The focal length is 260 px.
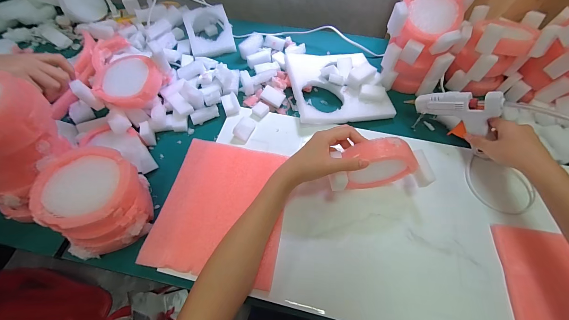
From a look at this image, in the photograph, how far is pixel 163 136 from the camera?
1.533 feet

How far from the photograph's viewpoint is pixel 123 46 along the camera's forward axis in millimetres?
533

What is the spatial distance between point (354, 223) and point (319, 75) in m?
0.29

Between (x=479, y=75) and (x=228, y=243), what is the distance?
510mm

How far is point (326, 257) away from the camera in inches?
14.38

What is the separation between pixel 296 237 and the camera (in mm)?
368

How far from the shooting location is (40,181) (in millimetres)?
299

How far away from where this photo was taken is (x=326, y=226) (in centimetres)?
37.9

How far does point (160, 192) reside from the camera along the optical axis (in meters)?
0.42

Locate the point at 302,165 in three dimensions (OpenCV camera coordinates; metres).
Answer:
(0.023, 0.007, 0.333)

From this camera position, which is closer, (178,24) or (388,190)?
(388,190)

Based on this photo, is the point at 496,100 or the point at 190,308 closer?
the point at 190,308

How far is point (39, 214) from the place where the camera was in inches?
10.94

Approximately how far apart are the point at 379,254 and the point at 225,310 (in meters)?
0.21

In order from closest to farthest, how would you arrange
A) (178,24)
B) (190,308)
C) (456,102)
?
(190,308)
(456,102)
(178,24)

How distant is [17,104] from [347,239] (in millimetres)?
420

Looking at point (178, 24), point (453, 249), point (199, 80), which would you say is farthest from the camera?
point (178, 24)

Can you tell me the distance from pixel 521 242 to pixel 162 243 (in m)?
0.48

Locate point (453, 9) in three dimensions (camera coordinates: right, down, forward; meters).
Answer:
(0.273, -0.242, 0.418)

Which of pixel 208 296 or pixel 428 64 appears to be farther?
pixel 428 64

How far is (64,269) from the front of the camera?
3.645ft

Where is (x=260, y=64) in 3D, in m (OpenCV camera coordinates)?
(-0.052, -0.202, 0.550)
